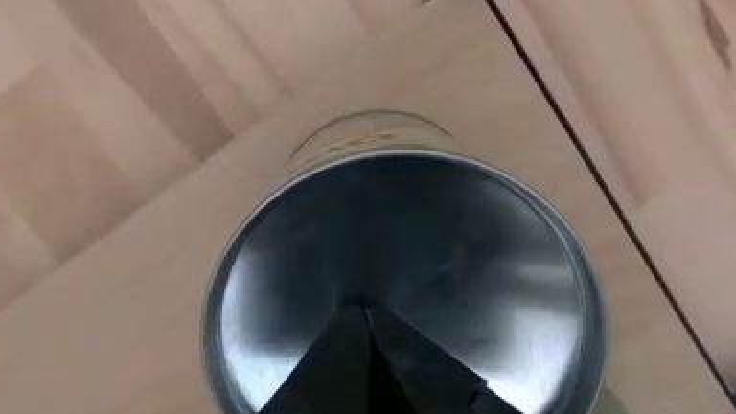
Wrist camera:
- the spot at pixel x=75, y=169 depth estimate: 244 mm
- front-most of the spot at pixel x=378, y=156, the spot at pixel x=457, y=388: the spot at pixel x=457, y=388
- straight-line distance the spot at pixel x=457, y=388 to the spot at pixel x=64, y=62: 221 mm
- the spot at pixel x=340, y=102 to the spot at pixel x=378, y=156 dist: 87 mm
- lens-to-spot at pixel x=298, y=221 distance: 118 mm
